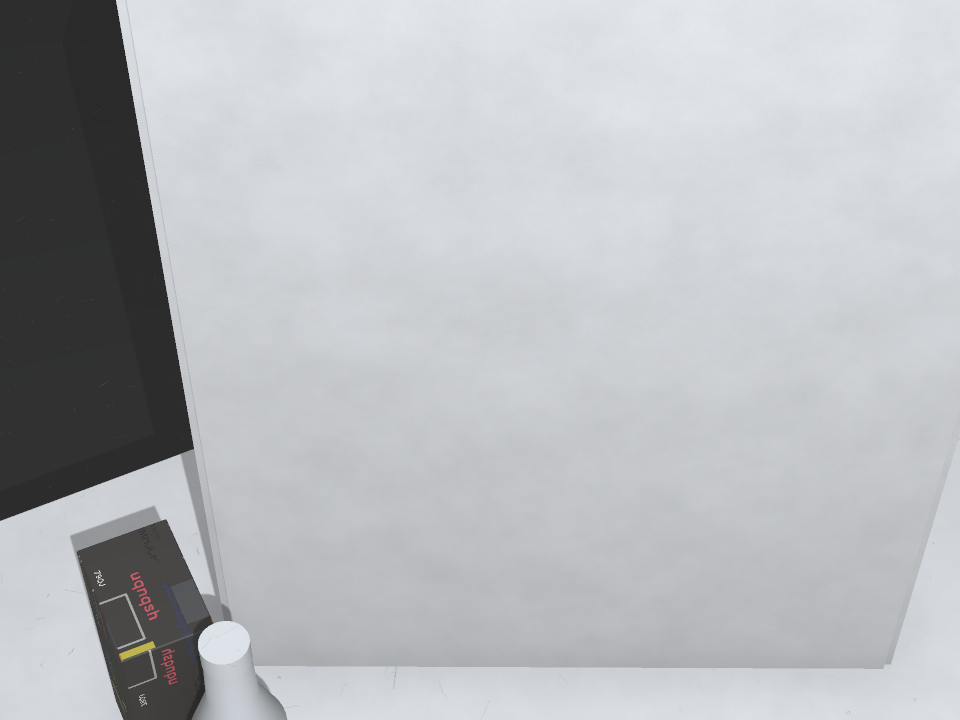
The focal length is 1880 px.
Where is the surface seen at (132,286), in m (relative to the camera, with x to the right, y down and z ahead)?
(-0.473, -0.100, 2.557)

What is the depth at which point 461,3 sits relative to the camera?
91.2 cm

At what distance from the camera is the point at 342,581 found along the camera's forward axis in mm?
1270

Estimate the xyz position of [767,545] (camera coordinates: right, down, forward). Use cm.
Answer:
(19.0, 12.2, 123.7)

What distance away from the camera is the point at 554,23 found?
3.020 ft

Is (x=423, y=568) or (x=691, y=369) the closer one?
(x=691, y=369)

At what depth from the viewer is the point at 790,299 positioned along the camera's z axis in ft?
3.492

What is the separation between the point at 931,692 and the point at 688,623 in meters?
0.186

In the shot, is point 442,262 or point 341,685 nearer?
point 442,262

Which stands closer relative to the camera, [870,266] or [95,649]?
[870,266]

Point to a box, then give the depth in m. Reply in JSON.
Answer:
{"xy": [147, 622], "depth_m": 1.157}

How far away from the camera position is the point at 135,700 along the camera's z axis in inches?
46.16

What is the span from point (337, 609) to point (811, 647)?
0.336 metres

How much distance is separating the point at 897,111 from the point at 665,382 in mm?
234

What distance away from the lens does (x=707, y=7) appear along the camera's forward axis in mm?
913

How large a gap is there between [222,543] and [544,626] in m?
0.235

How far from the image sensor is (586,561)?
49.27 inches

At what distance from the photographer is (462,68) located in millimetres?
942
